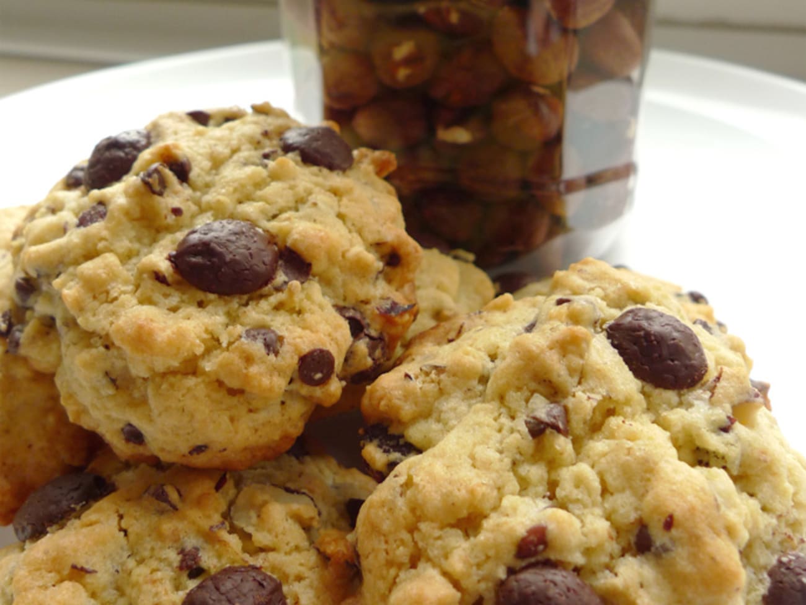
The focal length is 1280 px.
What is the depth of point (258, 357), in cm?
15.9
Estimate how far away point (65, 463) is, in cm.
17.5
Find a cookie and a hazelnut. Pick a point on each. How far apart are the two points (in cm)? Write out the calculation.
Cookie: pixel (219, 281), depth ≈ 16.2 cm
Hazelnut: pixel (534, 45), depth ≈ 19.6 cm
Gap across the image ≈ 5.7 cm
Depth gap = 19.6 - 16.2 = 3.4 cm
Straight-line distance = sqrt(gap across the image^2 + depth gap^2) = sqrt(5.7^2 + 3.4^2) = 6.6 cm
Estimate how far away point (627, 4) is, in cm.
20.5
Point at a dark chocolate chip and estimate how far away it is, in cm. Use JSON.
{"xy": [226, 258], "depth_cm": 16.2}
